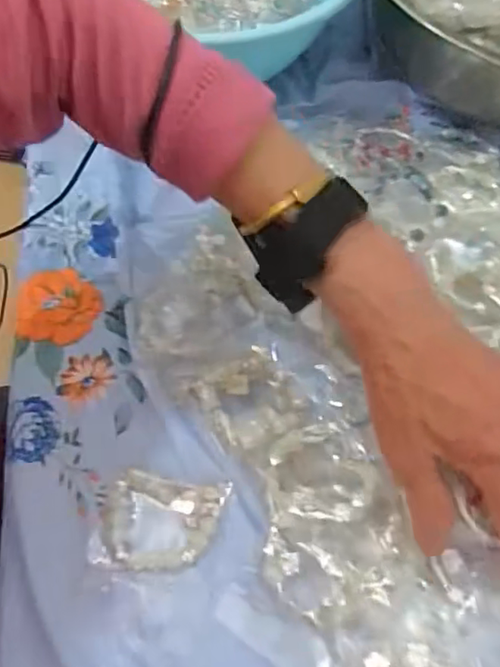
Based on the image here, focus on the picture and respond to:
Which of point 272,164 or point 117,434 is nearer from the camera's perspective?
point 272,164

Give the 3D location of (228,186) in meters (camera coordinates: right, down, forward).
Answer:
(-0.010, -0.070, 0.263)

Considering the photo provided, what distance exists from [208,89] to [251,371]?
0.177m

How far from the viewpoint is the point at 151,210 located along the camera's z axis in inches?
17.00

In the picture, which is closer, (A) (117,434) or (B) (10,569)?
(B) (10,569)

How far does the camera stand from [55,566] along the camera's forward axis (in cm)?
31.5

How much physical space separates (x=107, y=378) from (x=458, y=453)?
0.210m

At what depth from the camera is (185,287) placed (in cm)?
38.5

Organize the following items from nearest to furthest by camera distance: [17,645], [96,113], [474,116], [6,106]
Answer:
1. [6,106]
2. [96,113]
3. [17,645]
4. [474,116]

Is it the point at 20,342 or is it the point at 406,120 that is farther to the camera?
the point at 406,120

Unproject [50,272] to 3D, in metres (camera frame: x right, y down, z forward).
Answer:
(-0.138, -0.044, 0.395)

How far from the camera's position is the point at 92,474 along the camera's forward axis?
339 millimetres

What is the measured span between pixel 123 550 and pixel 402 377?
0.571 feet

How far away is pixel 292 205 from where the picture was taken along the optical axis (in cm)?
26.4

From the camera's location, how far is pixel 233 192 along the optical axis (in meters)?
0.264

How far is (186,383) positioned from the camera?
1.176 feet

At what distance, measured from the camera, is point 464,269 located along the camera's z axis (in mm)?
364

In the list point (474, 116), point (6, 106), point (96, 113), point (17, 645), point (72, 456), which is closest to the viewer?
point (6, 106)

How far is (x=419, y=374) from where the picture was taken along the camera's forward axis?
275 millimetres

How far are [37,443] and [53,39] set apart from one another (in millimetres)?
221

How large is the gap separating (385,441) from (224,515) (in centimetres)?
10.8

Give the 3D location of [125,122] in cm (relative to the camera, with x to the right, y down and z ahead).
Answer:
(-5.8, -9.9, 25.8)

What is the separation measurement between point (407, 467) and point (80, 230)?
280mm
